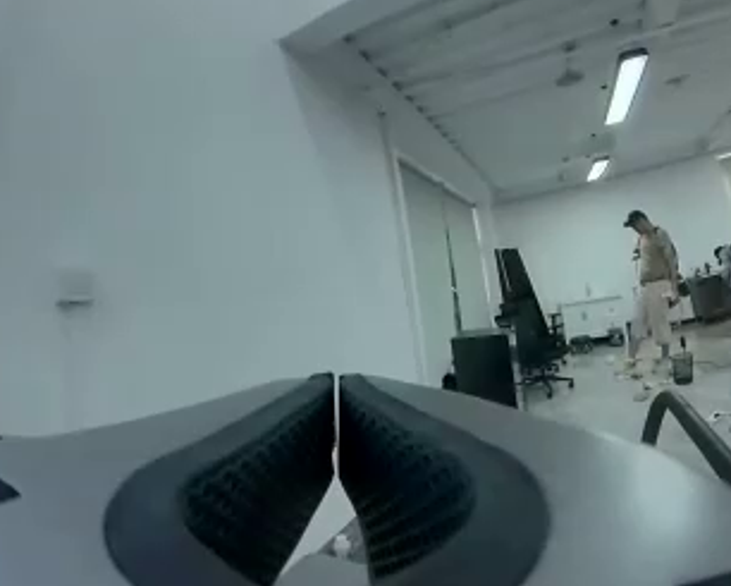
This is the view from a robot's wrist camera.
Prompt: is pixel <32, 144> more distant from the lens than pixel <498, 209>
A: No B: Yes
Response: A

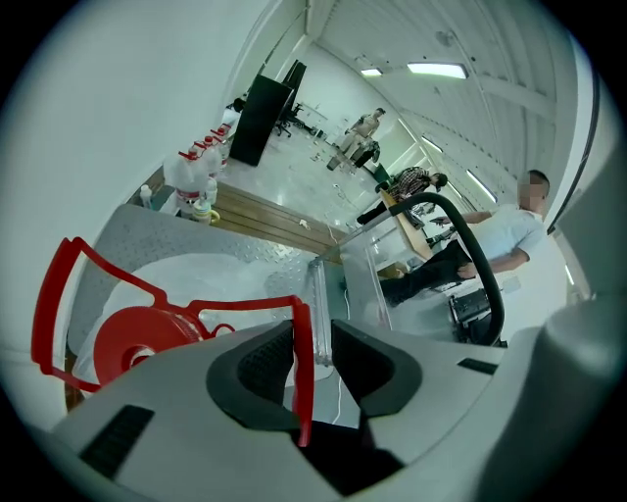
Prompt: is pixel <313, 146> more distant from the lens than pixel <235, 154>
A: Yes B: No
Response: A

